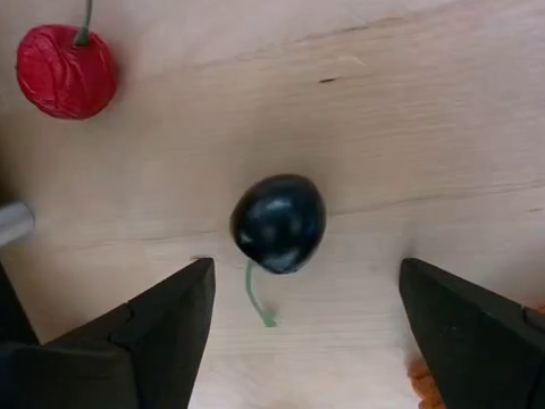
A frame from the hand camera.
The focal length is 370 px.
Question: Vertically, in the tool's frame, how far is it from the tool tip's line to the dark berry?
Answer: up 2.0 cm

Question: Give me the side offset to the dark berry, measured from the fingertips.
Answer: left 0.6 cm

